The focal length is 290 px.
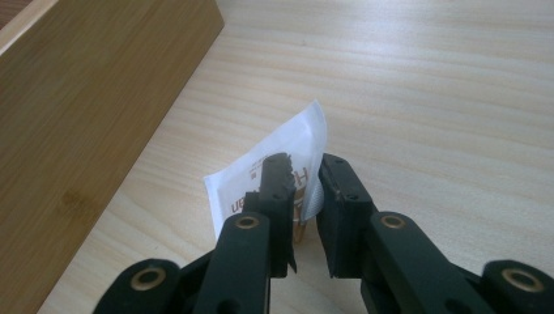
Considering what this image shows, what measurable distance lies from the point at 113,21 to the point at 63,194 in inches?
3.13

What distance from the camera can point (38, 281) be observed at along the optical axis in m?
0.125

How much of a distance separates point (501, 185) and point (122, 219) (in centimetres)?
17.3

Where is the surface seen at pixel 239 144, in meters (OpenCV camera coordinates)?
(-0.019, -0.007, 0.150)

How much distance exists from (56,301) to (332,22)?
20.9cm

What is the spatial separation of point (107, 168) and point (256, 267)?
0.393 ft

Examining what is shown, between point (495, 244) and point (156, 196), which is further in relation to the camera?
point (156, 196)

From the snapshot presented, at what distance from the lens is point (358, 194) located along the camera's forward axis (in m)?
0.074

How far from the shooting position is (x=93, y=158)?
0.133 metres

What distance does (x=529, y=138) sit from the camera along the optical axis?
0.402ft

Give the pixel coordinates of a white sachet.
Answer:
(303, 139)

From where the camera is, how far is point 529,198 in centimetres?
11.2

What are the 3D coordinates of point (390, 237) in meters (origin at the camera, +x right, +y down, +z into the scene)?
(0.025, 0.018, 0.062)

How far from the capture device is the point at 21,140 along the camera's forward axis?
4.15 inches

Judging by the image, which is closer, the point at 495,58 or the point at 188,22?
the point at 495,58

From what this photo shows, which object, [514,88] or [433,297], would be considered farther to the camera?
[514,88]

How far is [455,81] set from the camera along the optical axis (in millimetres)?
143

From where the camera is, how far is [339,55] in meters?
0.166
